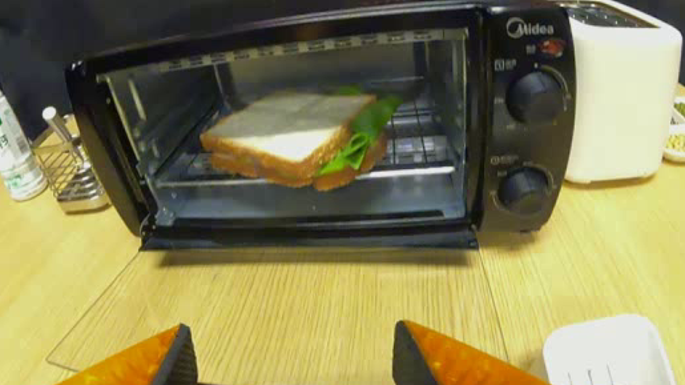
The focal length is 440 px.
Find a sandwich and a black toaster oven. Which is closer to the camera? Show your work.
Sandwich: pixel (302, 140), depth ≈ 27.5 cm
Black toaster oven: pixel (472, 60), depth ≈ 22.5 cm
Depths: 22.5 < 27.5
Closer: black toaster oven
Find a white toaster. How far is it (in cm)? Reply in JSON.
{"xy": [627, 47], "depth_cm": 24.6}
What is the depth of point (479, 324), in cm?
23.6
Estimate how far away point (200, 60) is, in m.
0.256
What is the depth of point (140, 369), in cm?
10.7
